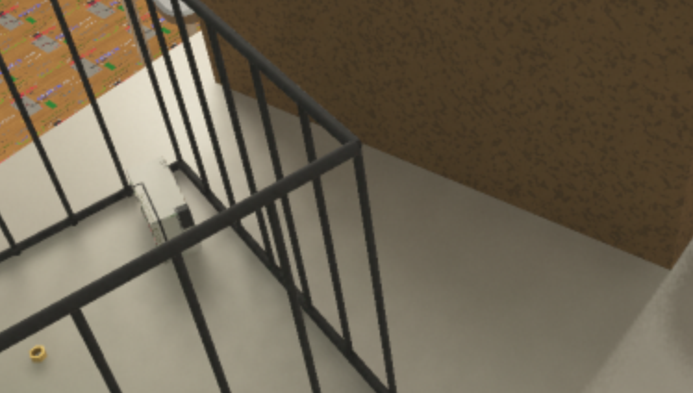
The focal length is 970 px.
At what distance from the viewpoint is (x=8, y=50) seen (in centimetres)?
251.3

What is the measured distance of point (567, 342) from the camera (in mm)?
586

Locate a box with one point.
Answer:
(162,202)

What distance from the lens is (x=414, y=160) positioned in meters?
0.710

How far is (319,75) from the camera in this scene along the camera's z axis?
71.6 cm

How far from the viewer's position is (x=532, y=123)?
60.9 cm
